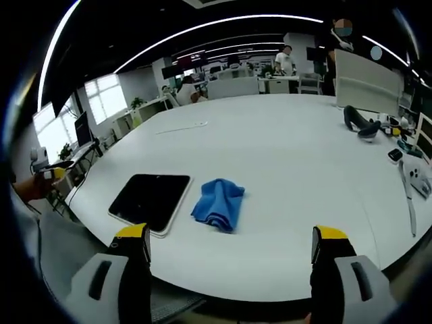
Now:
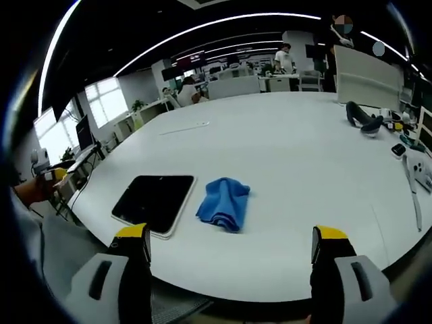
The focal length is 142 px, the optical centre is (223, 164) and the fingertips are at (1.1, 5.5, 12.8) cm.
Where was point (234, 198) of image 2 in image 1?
[228, 199]
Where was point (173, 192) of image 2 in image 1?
[170, 191]
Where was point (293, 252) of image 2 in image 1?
[288, 253]
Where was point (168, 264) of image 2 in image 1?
[165, 263]
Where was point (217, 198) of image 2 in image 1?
[211, 198]
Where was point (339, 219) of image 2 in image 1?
[334, 219]
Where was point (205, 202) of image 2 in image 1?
[200, 202]
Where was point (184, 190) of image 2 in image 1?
[180, 190]
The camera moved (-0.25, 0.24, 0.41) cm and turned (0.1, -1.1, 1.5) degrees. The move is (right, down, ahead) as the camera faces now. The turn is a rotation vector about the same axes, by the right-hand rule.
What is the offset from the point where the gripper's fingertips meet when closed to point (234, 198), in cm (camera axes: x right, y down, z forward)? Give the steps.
Same point in image 1: (228, 199)
Lens distortion: small
Corrected for the turn = (228, 199) rotated by (-0.1, 1.1, -1.5) degrees = (232, 199)
Disparity in x = 232 - 234 = -2 px, too small to triangulate
Estimated depth ~ 24.4 cm
Right of the camera ~ 1.8 cm
Down from the camera ~ 6.0 cm
Offset = (right, down, depth) - fingertips = (1.8, 6.0, 24.4) - (1.1, 5.5, 12.8) = (0.7, 0.5, 11.6) cm
Between the fingers? no
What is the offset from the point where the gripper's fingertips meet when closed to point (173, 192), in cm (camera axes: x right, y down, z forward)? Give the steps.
Same point in image 1: (170, 191)
Lens distortion: small
Corrected for the turn = (170, 191) rotated by (-0.1, 1.1, -1.5) degrees = (174, 192)
Disparity in x = 174 - 173 = 1 px, too small to triangulate
Estimated depth ~ 29.3 cm
Right of the camera ~ -10.8 cm
Down from the camera ~ 6.2 cm
Offset = (right, down, depth) - fingertips = (-10.8, 6.2, 29.3) - (1.1, 5.5, 12.8) = (-11.9, 0.7, 16.5) cm
Between the fingers? no
